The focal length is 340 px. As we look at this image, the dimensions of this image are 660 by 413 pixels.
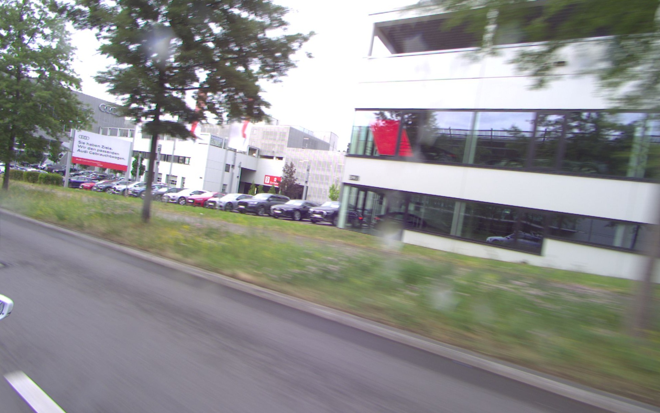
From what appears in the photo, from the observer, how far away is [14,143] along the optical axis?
16812 millimetres

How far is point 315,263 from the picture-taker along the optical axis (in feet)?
21.6

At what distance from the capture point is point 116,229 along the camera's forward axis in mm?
9207

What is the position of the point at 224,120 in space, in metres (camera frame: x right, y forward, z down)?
(-3.97, 12.57, -3.40)

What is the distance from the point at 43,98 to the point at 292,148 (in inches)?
2465

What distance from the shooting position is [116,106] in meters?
8.88

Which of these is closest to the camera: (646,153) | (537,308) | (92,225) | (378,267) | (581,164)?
(646,153)

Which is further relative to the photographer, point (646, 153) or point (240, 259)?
point (240, 259)

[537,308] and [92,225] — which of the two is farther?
[92,225]

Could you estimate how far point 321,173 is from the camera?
70.8m

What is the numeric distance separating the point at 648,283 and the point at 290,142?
75.3 metres

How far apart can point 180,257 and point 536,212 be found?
13.8 m

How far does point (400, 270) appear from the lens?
6.48 metres

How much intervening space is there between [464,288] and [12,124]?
2143 centimetres

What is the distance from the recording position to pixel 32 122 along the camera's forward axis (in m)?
16.3

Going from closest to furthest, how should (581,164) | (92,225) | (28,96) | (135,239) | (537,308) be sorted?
(537,308), (135,239), (92,225), (28,96), (581,164)

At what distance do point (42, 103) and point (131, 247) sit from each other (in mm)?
13069

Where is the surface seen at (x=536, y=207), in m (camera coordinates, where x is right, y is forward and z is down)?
(8.56, 14.16, -0.32)

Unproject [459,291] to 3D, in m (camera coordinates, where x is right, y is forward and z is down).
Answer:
(2.15, 5.68, 1.22)

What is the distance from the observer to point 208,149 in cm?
6809

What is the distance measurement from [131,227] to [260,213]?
13947mm

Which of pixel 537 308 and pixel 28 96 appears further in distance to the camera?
pixel 28 96

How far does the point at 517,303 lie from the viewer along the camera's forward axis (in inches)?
205
